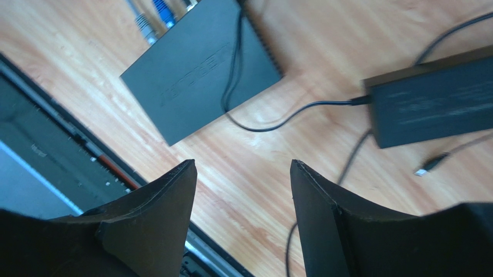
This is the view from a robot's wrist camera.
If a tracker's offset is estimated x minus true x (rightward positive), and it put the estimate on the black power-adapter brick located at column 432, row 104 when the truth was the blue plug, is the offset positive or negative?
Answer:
positive
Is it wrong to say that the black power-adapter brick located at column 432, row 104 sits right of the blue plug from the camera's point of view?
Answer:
no
